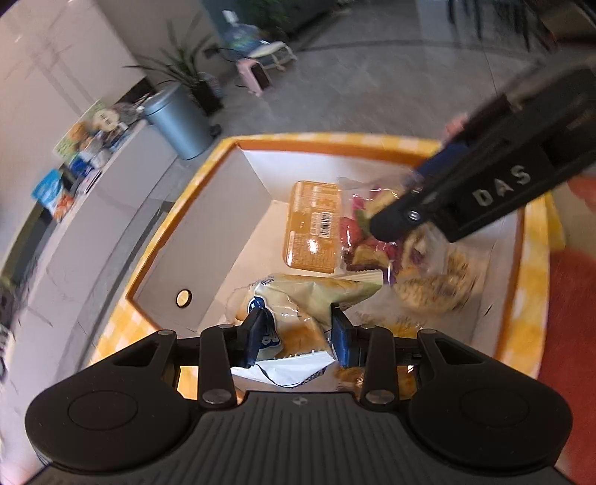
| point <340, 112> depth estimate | 43.4 inches |
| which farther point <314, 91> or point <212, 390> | Point <314, 91> |
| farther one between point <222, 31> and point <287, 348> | Point <222, 31> |
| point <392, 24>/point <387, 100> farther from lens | Point <392, 24> |
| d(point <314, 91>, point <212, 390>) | 58.7 inches |
